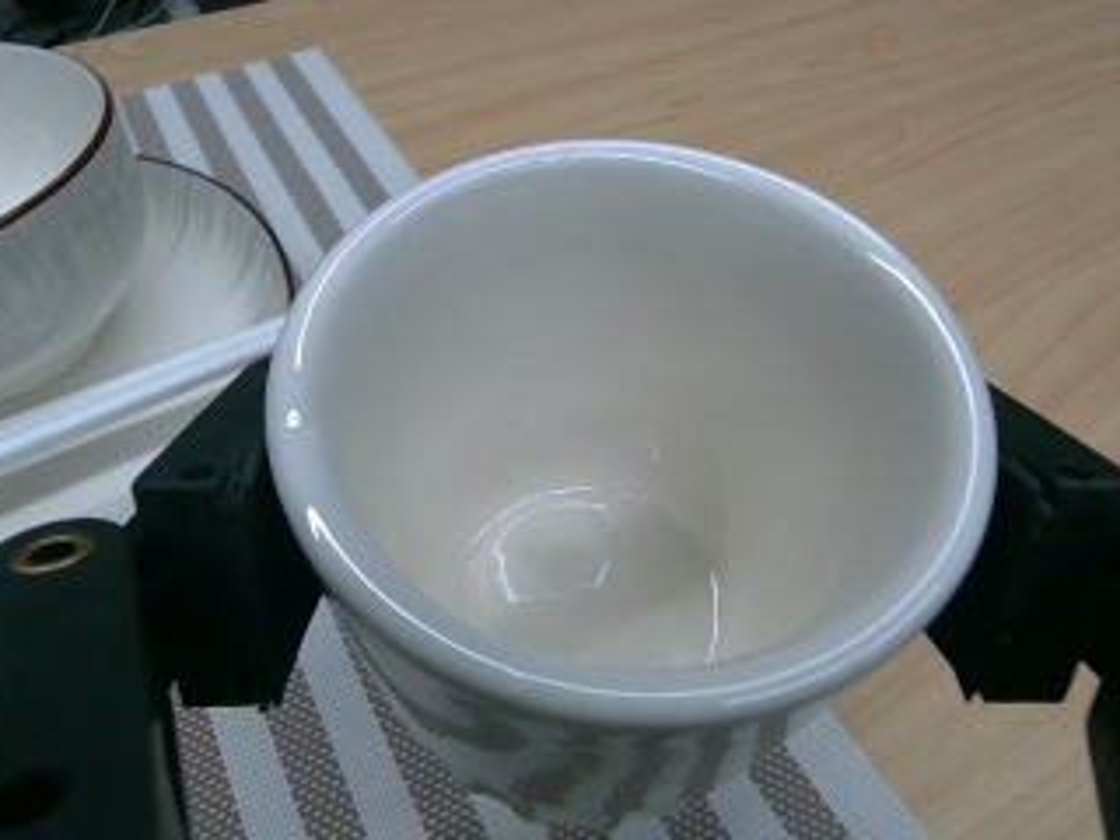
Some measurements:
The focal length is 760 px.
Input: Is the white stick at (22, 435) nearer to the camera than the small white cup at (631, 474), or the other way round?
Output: The small white cup
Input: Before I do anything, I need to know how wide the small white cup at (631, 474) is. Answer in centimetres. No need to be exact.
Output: Around 7 cm
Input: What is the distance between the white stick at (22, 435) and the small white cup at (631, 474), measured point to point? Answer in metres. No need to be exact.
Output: Around 0.15 m
